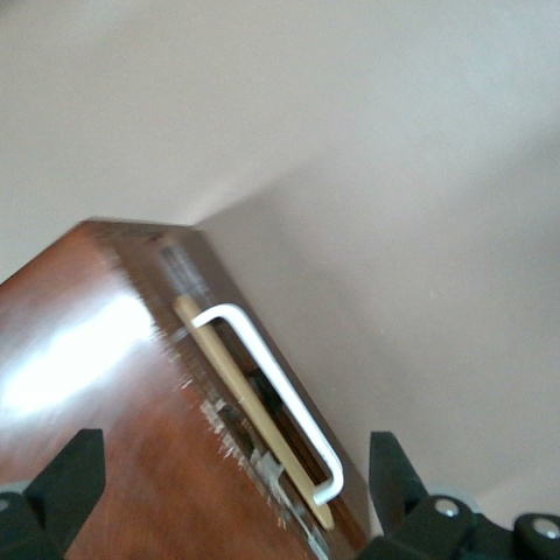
| sideways offset of the handle at pixel (x=229, y=312) from fingertips | Left by 1.6 cm. |
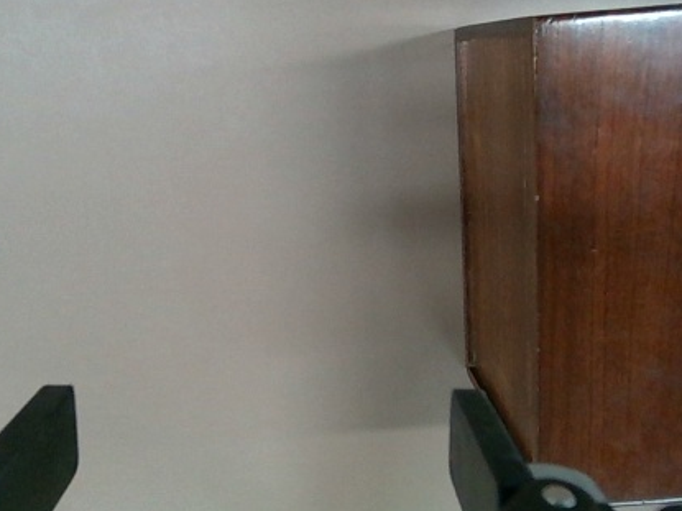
| sideways offset of the wooden box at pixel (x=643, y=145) from fingertips | Right by 22.5 cm. |
